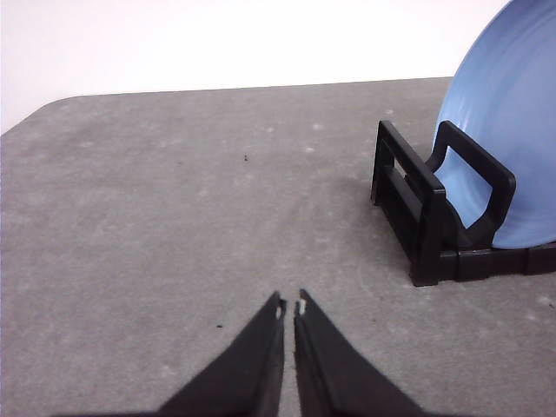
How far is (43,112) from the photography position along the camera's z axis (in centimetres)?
62.7

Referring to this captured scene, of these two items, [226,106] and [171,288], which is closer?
[171,288]

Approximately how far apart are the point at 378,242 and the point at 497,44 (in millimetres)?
193

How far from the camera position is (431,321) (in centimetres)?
25.4

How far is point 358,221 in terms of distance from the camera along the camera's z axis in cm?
34.9

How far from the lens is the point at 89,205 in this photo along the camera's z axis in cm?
38.6

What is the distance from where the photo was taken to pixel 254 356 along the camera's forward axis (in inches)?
3.33

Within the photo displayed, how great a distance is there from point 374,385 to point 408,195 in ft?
0.811

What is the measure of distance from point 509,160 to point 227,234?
23.6 centimetres

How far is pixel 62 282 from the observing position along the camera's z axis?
0.296 metres

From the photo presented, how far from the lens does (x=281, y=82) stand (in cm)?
69.3

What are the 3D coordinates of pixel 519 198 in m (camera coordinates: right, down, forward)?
(0.169, -0.007, 0.293)

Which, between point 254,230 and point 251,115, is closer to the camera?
point 254,230

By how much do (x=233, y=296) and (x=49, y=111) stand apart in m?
0.535

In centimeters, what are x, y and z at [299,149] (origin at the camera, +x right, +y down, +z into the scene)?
(1.2, -7.0, 47.4)

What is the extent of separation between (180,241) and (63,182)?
0.608 feet

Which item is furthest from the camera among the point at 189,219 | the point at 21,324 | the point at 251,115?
the point at 251,115

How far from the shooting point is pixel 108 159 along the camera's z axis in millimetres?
470

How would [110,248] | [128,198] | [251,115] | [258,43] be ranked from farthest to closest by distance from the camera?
[258,43] → [251,115] → [128,198] → [110,248]

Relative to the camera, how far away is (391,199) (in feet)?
1.100

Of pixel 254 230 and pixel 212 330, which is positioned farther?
pixel 254 230

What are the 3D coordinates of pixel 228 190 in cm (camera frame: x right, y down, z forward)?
(-6.1, -1.7, 40.0)

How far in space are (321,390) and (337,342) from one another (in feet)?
0.059
